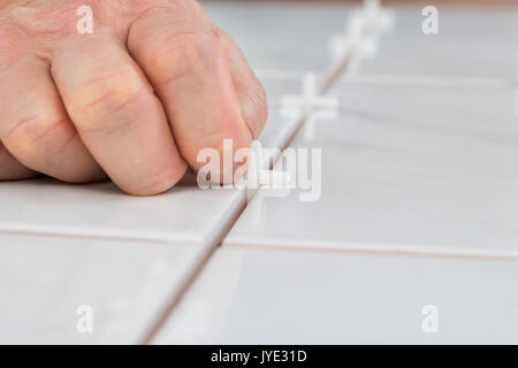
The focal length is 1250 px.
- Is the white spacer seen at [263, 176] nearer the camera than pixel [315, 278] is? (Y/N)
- N.
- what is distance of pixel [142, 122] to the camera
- 30.0cm.
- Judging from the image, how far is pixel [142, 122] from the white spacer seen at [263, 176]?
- 4.7cm.
